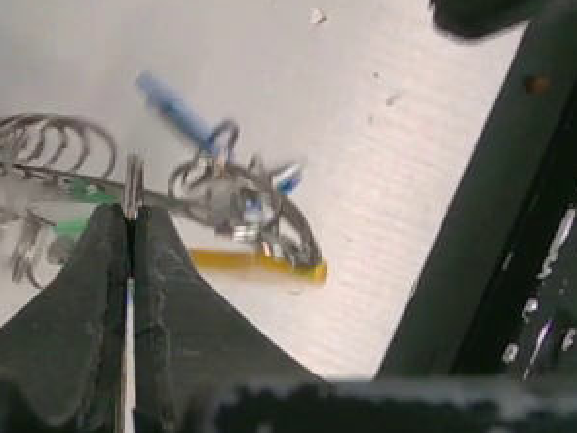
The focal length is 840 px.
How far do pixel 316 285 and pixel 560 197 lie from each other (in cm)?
9.5

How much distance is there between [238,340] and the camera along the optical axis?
0.088 meters

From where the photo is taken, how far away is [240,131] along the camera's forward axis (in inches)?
11.40

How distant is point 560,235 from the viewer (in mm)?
321

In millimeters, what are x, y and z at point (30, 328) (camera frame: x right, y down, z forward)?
(-27, 12, 88)

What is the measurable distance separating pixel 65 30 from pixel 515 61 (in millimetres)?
161

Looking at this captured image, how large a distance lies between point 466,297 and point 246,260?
0.278 ft

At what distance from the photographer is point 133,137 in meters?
0.281

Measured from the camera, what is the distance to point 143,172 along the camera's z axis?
0.277m

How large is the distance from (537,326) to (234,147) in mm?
127

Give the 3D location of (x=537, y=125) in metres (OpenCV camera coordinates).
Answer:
(0.087, -0.034, 0.319)

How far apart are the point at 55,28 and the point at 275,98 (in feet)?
0.259

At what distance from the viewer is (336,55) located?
0.293 m

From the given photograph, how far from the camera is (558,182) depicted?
0.324 m

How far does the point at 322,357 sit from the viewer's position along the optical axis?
0.310m

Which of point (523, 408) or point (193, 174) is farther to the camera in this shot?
point (193, 174)

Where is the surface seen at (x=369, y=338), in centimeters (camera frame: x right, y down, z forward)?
(2.7, 4.2, 31.3)

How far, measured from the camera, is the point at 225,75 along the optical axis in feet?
0.936

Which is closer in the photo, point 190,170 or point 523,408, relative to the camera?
point 523,408

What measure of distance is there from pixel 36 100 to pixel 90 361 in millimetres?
209
